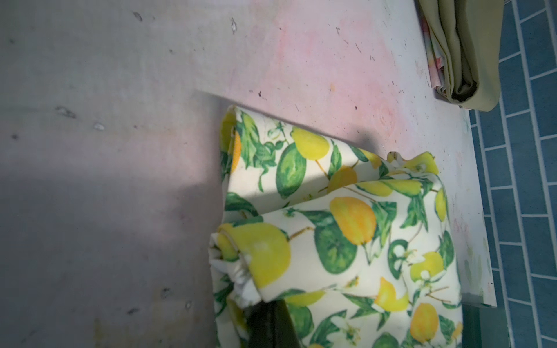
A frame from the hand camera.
Is the spot at column 315, row 26 more than 210 mm from where the picture was taken?
nope
Is the spot at column 87, row 289 more than 100 mm from where the picture was taken?
nope
Is the spot at column 269, row 72 more than 50 mm from where the picture was taken?
yep
Is the spot at column 214, row 59 more than 40 mm from where the picture was taken?
yep
Is the spot at column 338, row 27 more than 82 mm from where the picture was taken?
yep
